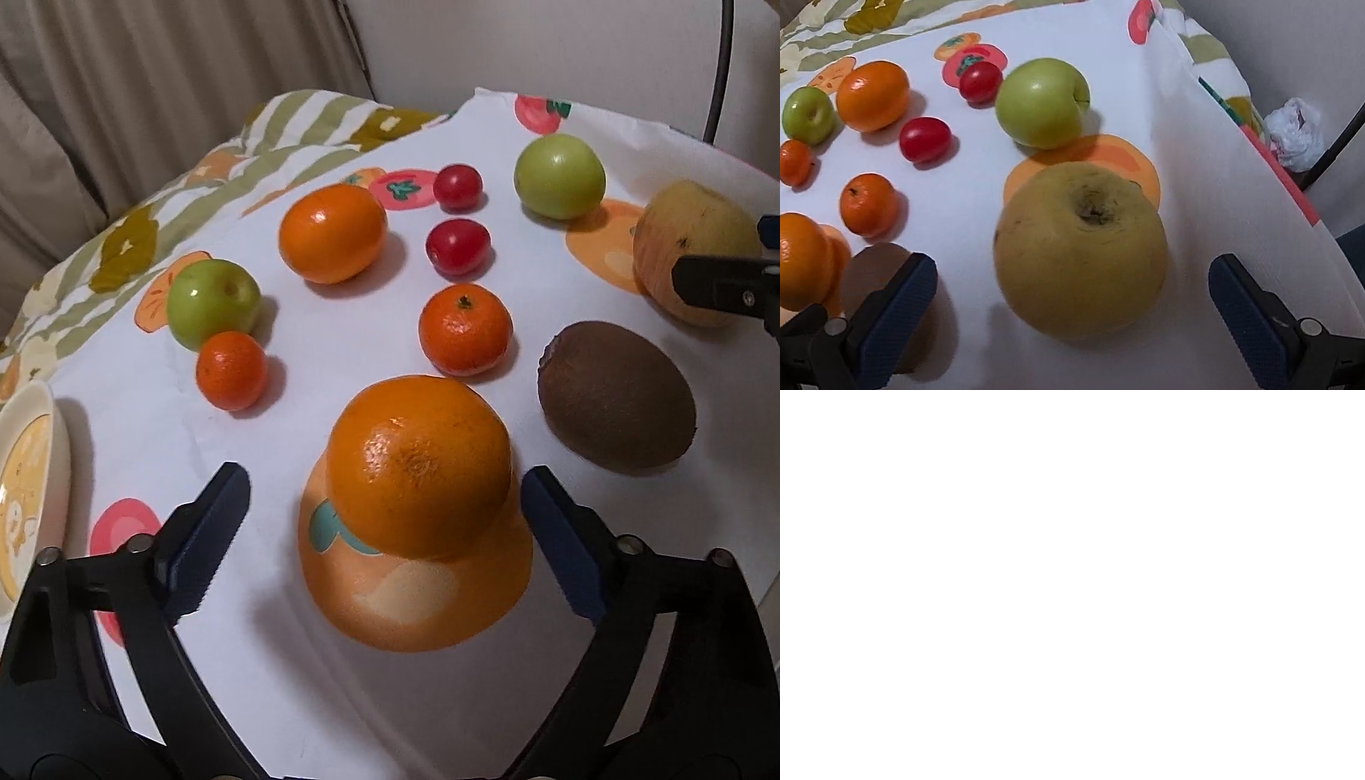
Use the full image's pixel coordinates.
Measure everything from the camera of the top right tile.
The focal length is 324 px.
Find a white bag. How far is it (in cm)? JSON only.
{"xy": [1293, 134], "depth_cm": 52.6}
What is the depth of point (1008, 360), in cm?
12.9
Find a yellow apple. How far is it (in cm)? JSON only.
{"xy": [1082, 247], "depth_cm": 10.0}
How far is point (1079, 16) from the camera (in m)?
0.300
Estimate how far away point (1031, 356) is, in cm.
13.0
